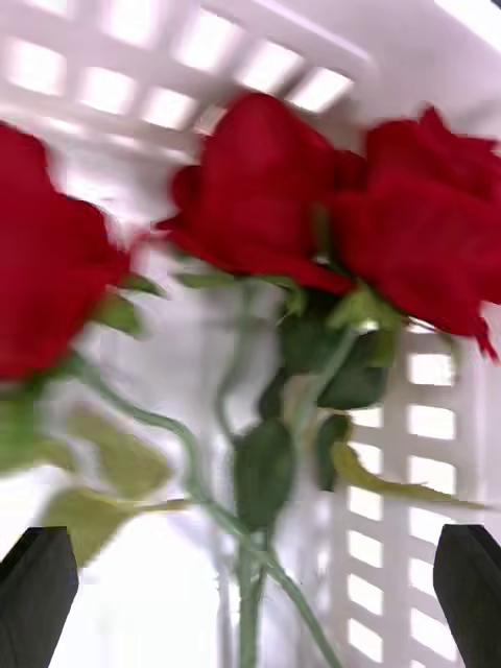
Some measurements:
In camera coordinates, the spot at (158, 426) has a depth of 18.8 centimeters.
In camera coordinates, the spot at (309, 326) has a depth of 17.1 centimeters.
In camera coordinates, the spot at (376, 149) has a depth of 13.9 centimeters.
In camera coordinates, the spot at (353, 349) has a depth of 17.3 centimeters.
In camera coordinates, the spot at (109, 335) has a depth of 17.9 centimeters.
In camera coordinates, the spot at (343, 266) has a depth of 15.7 centimeters.
